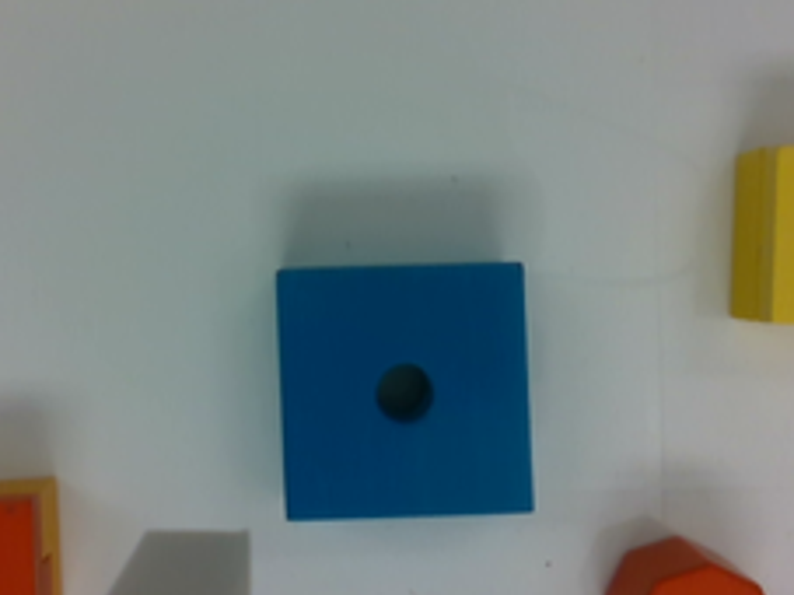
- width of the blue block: 6.8 cm
